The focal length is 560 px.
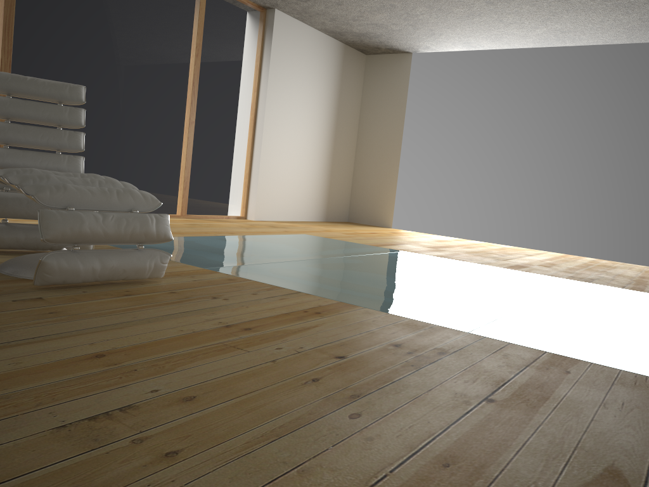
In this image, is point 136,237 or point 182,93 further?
point 182,93

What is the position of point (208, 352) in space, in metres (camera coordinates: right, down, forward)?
(-0.33, 0.36, 1.58)

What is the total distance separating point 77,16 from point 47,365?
4.15 m

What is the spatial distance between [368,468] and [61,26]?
4.66m

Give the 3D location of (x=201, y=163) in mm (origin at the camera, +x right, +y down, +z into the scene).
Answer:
(-1313, -671, 6017)

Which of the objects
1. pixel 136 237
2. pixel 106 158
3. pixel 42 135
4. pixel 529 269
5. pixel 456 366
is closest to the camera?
pixel 456 366

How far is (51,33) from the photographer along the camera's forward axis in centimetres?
450

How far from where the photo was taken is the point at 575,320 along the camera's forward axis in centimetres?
264

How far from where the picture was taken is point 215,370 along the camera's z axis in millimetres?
1449

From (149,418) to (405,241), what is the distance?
199 inches

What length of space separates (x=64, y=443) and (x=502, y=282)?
3.12 meters

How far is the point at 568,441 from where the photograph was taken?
4.07 feet

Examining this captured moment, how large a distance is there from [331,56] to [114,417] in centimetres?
691

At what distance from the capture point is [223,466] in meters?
0.98

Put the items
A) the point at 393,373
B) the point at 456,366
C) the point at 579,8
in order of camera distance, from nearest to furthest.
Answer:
the point at 393,373 < the point at 456,366 < the point at 579,8

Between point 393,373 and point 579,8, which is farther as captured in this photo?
point 579,8

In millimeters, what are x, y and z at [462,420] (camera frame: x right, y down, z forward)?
(318, 446, 1297)

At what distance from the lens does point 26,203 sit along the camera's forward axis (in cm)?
276

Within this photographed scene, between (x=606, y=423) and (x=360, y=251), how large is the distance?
3.24 metres

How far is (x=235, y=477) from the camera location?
0.94 meters

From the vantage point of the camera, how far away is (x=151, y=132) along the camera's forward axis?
17.8 ft

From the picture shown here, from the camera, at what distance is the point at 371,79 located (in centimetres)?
814

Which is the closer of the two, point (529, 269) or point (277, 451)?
point (277, 451)
